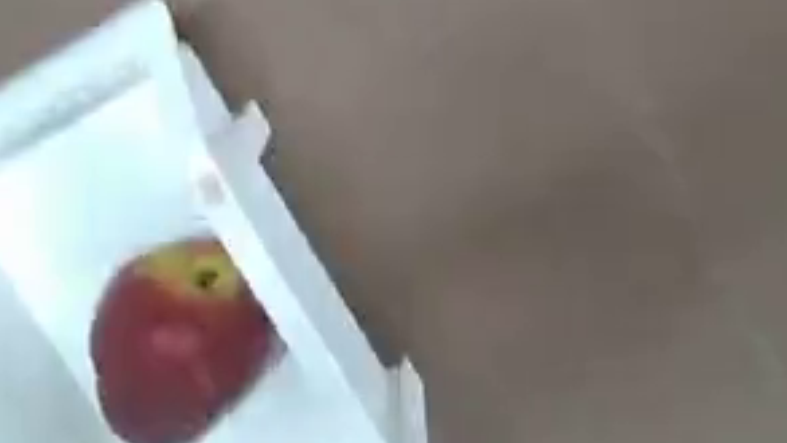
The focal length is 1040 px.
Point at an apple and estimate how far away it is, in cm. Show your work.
Location: (181, 336)
Edges: (124, 269), (217, 417)
Apparent size = √((217 - 124)² + (417 - 269)²) = 175 px
True size ≈ 7.0 cm
Distance = focal length · true size / apparent size = 1040 · 7.0 / 175 = 41.6 cm
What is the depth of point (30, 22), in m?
0.439
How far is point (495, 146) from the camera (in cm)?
44.7
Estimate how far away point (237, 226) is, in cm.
34.3
